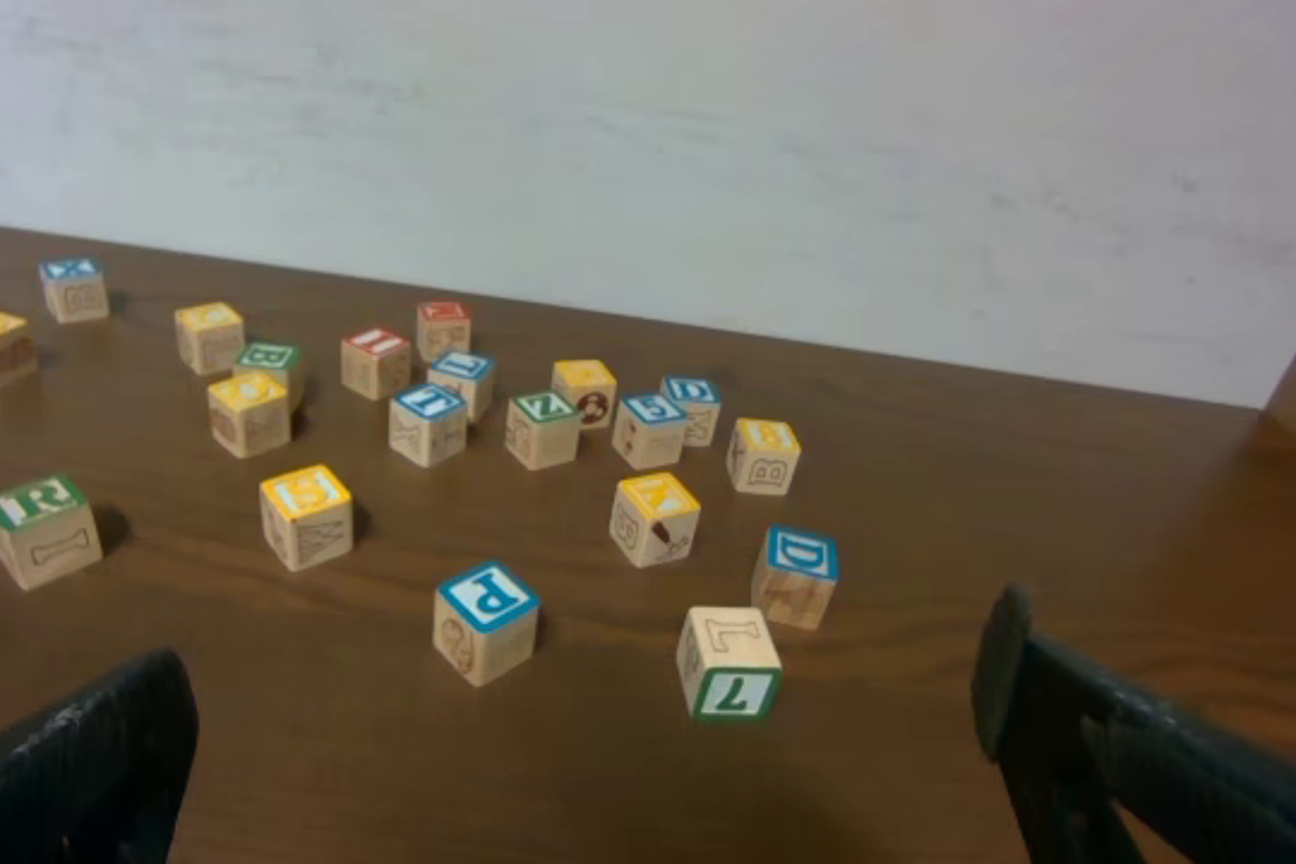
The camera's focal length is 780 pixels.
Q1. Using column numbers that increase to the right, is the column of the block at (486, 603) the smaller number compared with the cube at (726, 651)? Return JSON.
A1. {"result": "yes"}

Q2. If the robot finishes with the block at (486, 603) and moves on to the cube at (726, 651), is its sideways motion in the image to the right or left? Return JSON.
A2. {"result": "right"}

